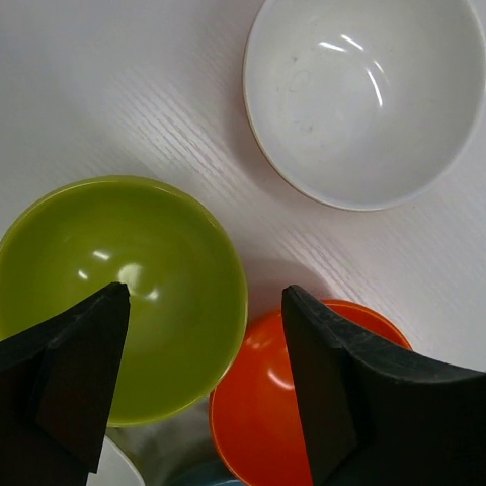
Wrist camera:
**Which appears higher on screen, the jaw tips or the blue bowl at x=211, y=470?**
The jaw tips

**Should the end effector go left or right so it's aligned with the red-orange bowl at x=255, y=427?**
Right

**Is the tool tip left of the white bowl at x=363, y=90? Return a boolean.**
True

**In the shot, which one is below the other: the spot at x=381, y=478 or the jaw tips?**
The spot at x=381, y=478

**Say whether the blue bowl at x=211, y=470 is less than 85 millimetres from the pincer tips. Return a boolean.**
False

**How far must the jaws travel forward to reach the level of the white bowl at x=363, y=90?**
127 millimetres

